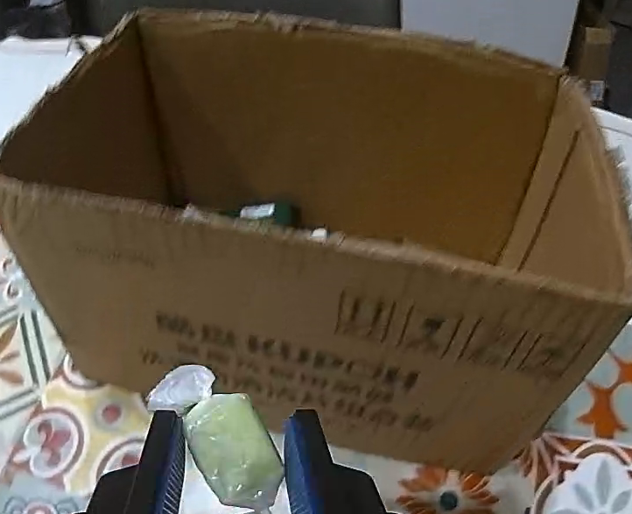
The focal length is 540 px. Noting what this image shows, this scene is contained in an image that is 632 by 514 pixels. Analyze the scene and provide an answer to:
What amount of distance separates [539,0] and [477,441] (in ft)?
4.03

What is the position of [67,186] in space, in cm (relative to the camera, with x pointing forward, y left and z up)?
(22.9, 11.3, 3.4)

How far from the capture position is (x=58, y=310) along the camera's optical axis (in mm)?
220

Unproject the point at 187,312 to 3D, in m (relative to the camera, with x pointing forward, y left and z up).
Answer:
(0.193, 0.047, -0.020)

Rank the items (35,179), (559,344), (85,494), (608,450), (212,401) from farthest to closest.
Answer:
(608,450) > (85,494) > (35,179) > (559,344) > (212,401)

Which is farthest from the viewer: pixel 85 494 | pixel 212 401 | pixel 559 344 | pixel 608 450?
pixel 608 450

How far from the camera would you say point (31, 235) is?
179 mm

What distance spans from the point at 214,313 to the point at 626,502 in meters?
0.25

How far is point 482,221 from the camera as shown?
31.5 centimetres

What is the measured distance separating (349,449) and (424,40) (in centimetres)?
20.4

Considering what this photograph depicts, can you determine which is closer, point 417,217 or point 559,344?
point 559,344

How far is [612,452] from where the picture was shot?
0.861 ft

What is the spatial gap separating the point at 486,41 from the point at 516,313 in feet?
4.16

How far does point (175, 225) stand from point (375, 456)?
0.17m

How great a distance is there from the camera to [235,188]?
34.0 cm

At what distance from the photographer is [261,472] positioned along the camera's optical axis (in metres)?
0.11

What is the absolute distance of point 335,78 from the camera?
10.53 inches

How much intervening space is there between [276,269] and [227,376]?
0.08 metres

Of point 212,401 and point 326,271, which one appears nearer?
point 212,401

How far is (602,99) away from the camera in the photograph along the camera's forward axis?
1.28 metres

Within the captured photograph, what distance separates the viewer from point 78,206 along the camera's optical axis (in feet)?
0.53

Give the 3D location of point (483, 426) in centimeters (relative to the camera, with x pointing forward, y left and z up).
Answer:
(20.8, -7.1, -6.9)

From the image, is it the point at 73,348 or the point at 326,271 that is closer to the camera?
the point at 326,271
